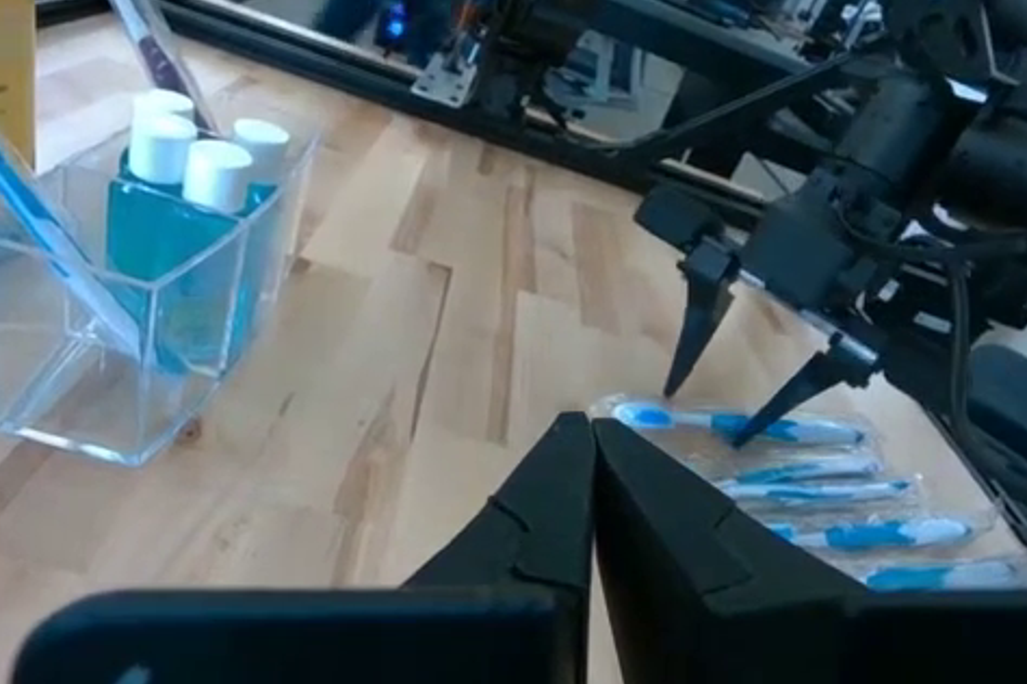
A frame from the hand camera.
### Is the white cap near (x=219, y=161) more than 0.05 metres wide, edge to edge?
no

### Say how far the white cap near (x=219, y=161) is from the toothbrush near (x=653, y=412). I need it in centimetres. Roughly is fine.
25 centimetres

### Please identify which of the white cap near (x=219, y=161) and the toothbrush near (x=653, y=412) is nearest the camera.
the white cap

